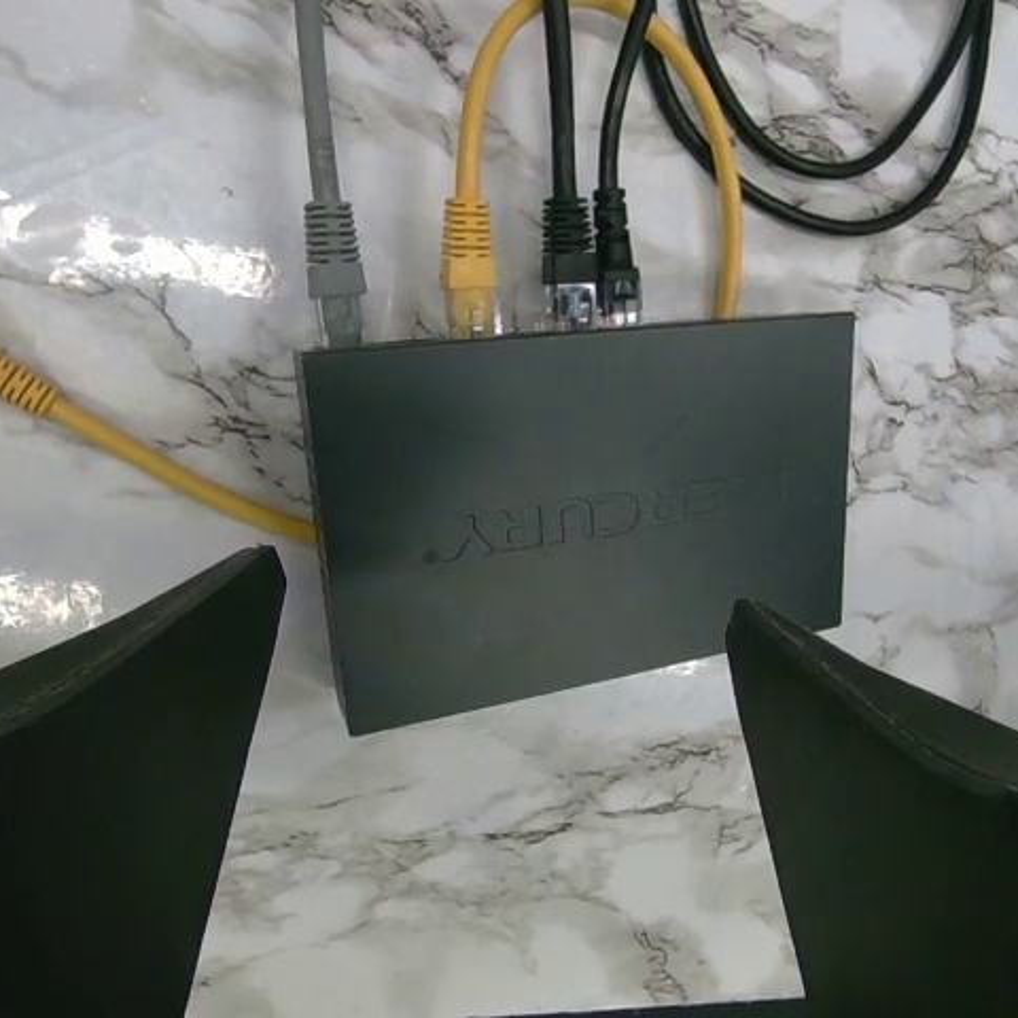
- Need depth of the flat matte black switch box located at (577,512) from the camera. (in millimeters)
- 223 millimeters
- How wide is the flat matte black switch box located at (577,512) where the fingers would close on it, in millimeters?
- 97 millimeters
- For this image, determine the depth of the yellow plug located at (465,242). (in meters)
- 0.206 meters
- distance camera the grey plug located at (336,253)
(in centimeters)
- 19.7 centimeters
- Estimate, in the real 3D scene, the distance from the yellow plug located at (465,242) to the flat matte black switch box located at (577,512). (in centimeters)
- 7.5 centimeters
